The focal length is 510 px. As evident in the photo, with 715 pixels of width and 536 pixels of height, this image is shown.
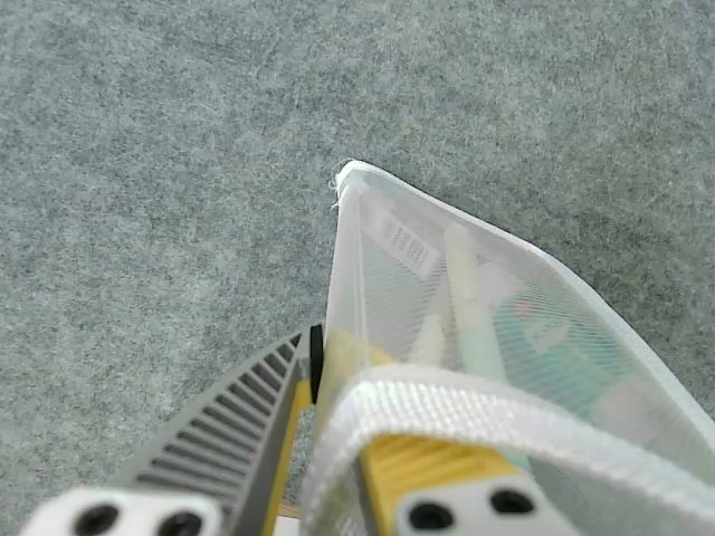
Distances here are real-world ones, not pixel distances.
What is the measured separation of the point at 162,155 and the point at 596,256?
0.790ft

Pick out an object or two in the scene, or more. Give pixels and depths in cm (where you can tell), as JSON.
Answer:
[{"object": "mesh pouch", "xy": [447, 279]}, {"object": "grey tabletop", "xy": [135, 166], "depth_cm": 25.9}]

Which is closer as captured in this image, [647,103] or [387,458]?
[387,458]

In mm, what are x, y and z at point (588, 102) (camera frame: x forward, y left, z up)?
(283, -134, 89)

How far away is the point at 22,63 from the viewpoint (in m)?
0.252

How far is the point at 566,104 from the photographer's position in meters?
0.281

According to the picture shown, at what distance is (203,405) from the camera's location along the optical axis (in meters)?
0.095

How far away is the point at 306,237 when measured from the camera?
268mm

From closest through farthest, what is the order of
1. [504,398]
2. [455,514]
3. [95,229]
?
1. [455,514]
2. [504,398]
3. [95,229]

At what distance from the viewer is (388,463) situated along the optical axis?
84mm

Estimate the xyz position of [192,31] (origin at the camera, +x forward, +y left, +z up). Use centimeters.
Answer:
(26.0, 7.8, 11.8)

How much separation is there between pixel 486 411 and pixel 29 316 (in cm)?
24.8

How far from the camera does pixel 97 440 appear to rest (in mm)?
261

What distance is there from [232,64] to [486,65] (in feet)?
0.444

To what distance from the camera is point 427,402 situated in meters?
0.090

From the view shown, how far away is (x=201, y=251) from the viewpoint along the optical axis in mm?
263

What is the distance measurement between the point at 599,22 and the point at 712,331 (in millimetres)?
187

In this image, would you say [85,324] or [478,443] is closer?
[478,443]
